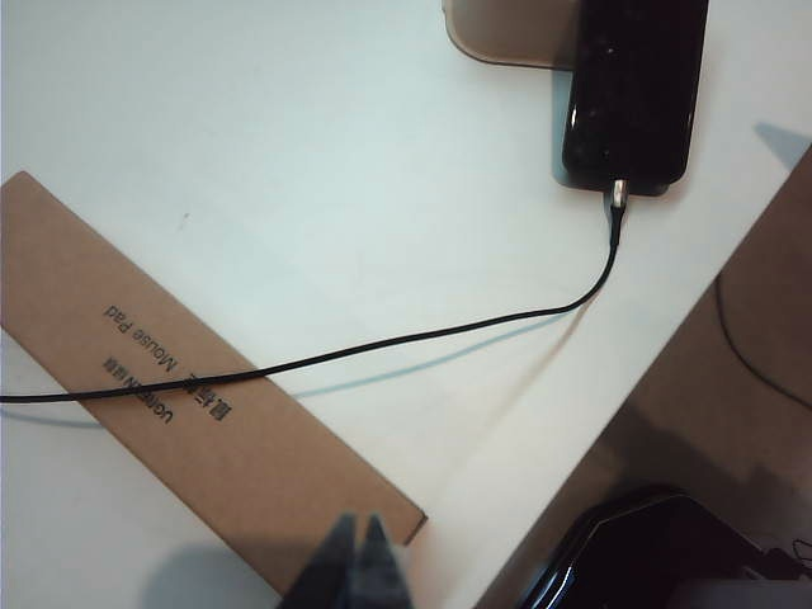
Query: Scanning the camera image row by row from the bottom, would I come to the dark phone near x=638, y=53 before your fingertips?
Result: no
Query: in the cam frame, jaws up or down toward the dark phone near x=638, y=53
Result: up
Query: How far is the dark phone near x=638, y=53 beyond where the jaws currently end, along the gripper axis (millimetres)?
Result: 349 mm
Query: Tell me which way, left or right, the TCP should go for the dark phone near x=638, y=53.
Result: right
